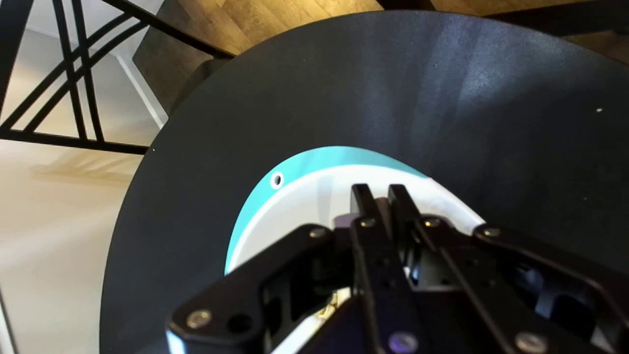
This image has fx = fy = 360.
camera-to-spot at pixel (595, 169) distance	0.33 meters
camera-to-spot at pixel (529, 195) distance	0.36 meters
camera-to-spot at pixel (564, 26) distance	0.94 meters
camera-to-spot at pixel (411, 18) distance	0.43 meters
camera-to-spot at pixel (88, 216) distance	1.13 meters
